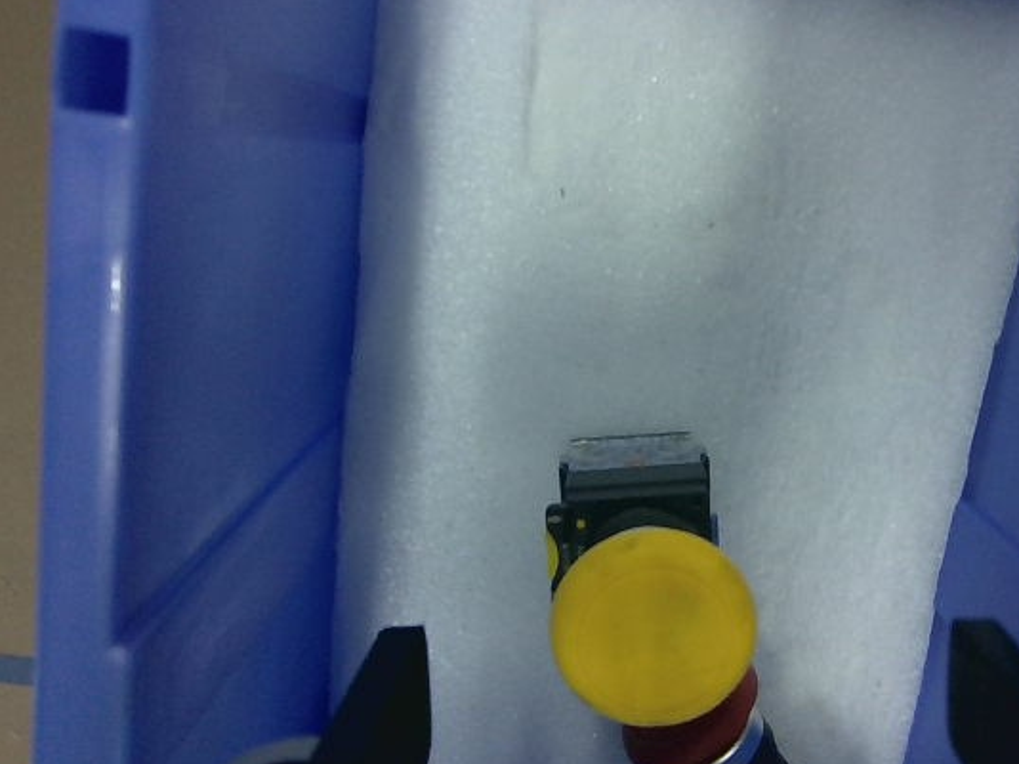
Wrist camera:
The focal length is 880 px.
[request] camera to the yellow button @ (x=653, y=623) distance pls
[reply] Approx. 16.1 centimeters.
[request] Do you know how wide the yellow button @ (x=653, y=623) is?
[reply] Approx. 3.8 centimeters.
